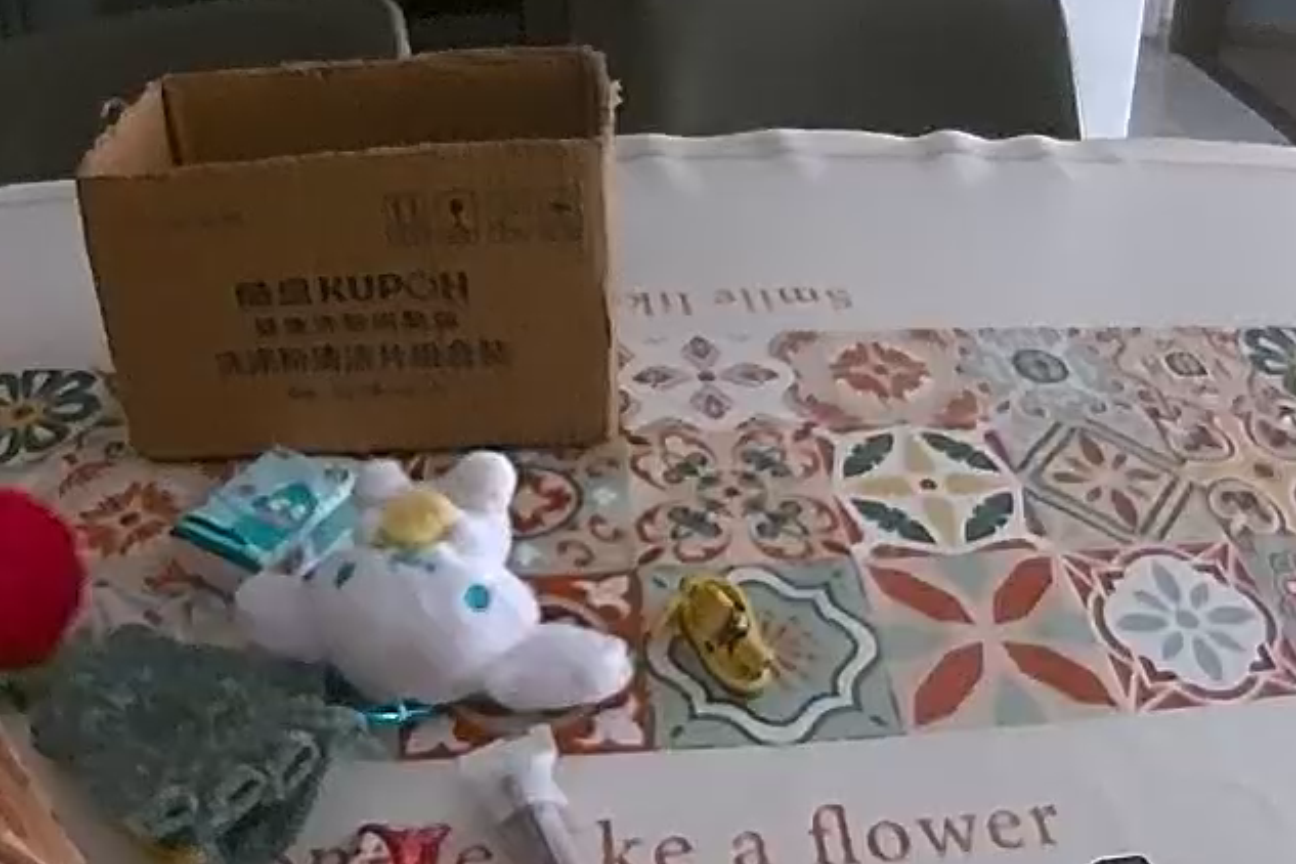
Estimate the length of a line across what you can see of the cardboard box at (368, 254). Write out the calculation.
True size: about 22.6 cm
Edges: (91, 265), (607, 245)
Size in the image = sqrt((607 - 91)^2 + (265 - 245)^2) = 516 px
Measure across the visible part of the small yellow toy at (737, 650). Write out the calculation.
True size: about 5.1 cm
Edges: (686, 585), (767, 688)
Size in the image = sqrt((767 - 686)^2 + (688 - 585)^2) = 131 px
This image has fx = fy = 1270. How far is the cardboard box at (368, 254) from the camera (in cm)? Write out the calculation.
Distance = focal length * true size / size in the image = 1270 * 22.6 / 516 = 55.6 cm
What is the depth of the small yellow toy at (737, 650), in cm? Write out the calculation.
Distance = focal length * true size / size in the image = 1270 * 5.1 / 131 = 49.4 cm
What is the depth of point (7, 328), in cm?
72.6
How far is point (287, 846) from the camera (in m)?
0.407
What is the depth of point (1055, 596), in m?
0.492
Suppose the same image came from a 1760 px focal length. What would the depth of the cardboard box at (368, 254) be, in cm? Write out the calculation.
Distance = focal length * true size / size in the image = 1760 * 22.6 / 516 = 77.1 cm
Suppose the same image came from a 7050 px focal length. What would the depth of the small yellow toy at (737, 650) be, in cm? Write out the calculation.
Distance = focal length * true size / size in the image = 7050 * 5.1 / 131 = 274.5 cm
